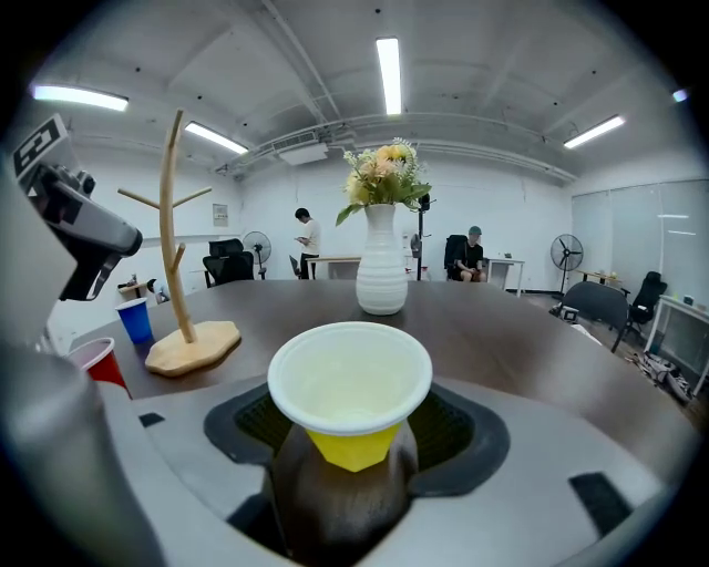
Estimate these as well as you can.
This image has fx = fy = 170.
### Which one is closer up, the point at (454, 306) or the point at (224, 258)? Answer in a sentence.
Between the point at (454, 306) and the point at (224, 258), the one more in the foreground is the point at (454, 306).

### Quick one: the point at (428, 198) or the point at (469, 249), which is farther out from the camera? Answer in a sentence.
Between the point at (428, 198) and the point at (469, 249), the one that lies farther from the camera is the point at (469, 249).

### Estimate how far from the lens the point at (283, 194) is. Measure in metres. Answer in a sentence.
The photo places the point at (283, 194) at a depth of 3.36 metres.

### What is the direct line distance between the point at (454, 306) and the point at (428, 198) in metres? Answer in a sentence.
The point at (428, 198) lies at a distance from the point at (454, 306) of about 2.11 metres.

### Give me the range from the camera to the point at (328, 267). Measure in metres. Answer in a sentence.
The camera depth at the point at (328, 267) is 3.58 metres.

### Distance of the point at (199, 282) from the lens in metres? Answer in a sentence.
The camera is separated from the point at (199, 282) by 2.84 metres.

